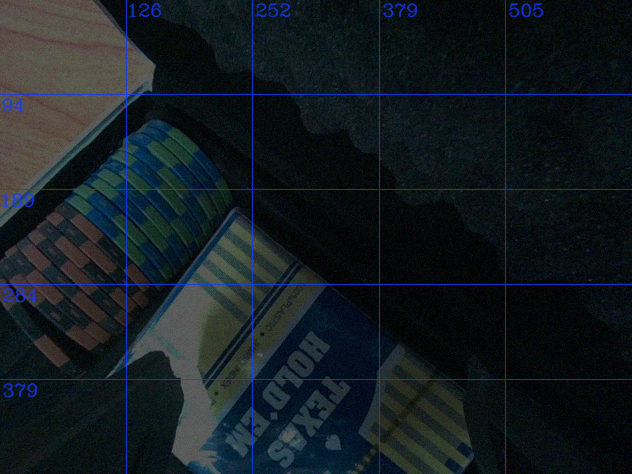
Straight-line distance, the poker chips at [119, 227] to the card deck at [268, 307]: 47 mm.
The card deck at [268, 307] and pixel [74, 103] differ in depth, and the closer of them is the card deck at [268, 307].
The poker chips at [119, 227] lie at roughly 107 mm from the camera.
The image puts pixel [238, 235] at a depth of 111 mm.
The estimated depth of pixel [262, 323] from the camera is 108 mm.
